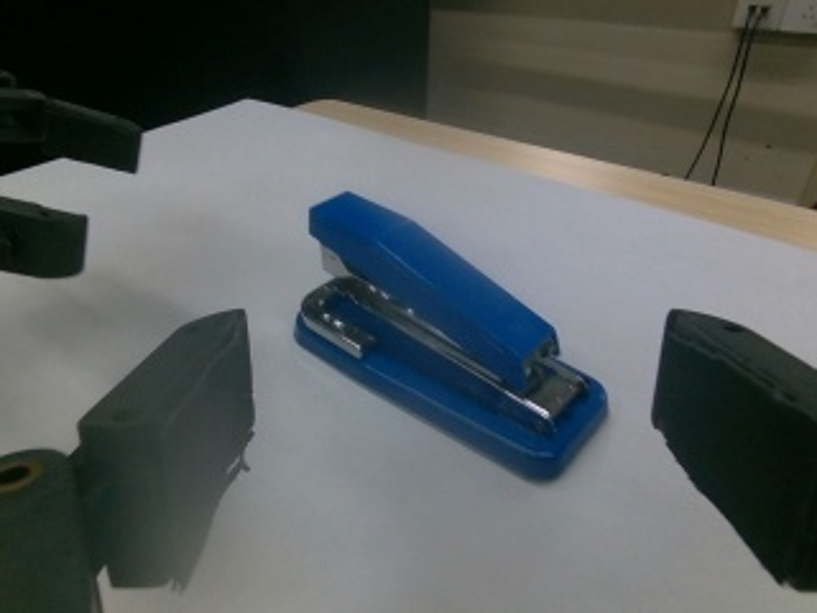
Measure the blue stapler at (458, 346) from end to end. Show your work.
Real size ≈ 12.8 cm
Edge pixels: (326, 263), (591, 431)
Size in the image = √((591 - 326)² + (431 - 263)²) = 314 px
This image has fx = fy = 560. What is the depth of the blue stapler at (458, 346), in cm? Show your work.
Depth = focal length · real size / size in the image = 560 · 12.8 / 314 = 22.8 cm
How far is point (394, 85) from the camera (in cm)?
122.3
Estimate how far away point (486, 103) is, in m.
1.553
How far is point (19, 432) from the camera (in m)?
0.213
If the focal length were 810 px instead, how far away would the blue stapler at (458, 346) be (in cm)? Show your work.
Depth = focal length · real size / size in the image = 810 · 12.8 / 314 = 33.0 cm
